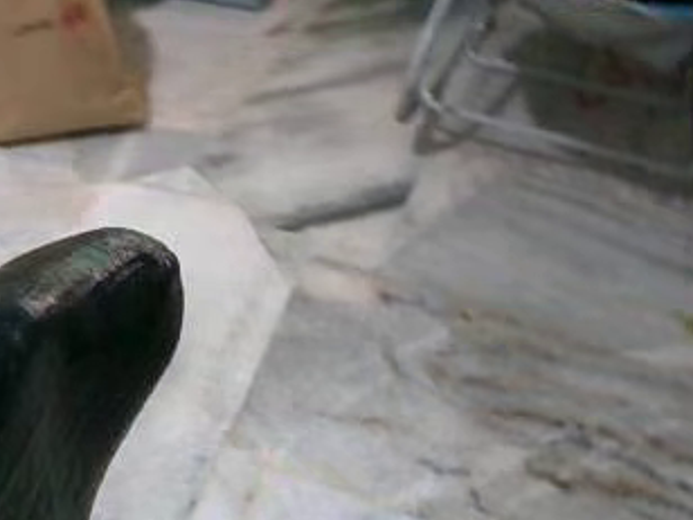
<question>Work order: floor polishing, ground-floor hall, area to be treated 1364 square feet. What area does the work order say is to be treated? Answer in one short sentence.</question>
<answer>The area to be treated is 1364 square feet.</answer>
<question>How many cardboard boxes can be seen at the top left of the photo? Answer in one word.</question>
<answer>One</answer>
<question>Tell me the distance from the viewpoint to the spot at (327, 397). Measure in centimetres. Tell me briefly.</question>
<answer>The spot at (327, 397) sits about 102.7 centimeters away.</answer>
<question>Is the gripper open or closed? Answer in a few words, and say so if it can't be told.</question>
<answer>Can't tell from this view</answer>
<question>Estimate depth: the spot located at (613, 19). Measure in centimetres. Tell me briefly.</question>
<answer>Approximately 107.5 centimeters.</answer>
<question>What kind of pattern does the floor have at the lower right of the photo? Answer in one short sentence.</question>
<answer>The floor there has a marble-like pattern with brown and grey streaks.</answer>
